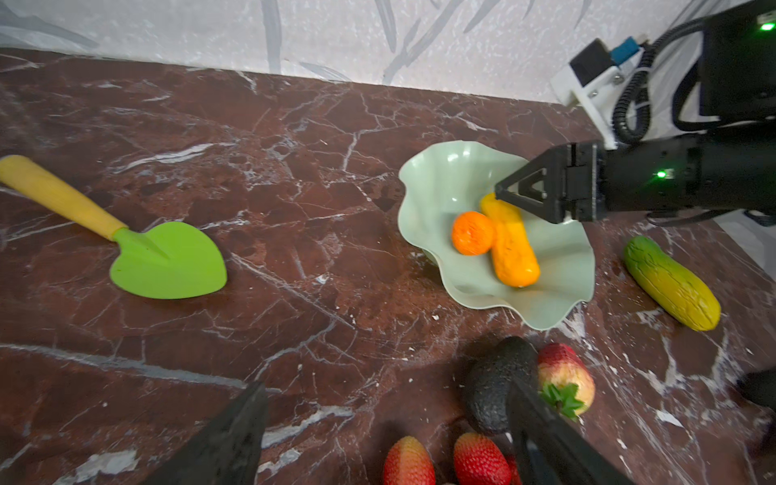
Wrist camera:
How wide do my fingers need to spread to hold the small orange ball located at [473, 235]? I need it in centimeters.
4.7
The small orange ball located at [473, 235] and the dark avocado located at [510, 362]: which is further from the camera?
small orange ball
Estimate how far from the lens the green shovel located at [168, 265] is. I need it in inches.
9.8
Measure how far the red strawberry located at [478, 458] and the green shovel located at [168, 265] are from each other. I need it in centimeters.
30.1
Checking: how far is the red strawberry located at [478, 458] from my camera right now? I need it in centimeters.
19.8
